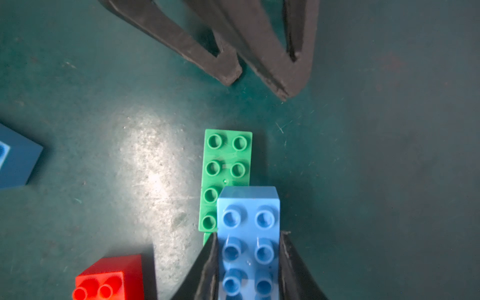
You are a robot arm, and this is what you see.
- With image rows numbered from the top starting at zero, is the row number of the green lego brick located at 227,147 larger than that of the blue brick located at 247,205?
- No.
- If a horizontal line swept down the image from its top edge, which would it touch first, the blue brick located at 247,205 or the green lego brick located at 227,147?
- The green lego brick.
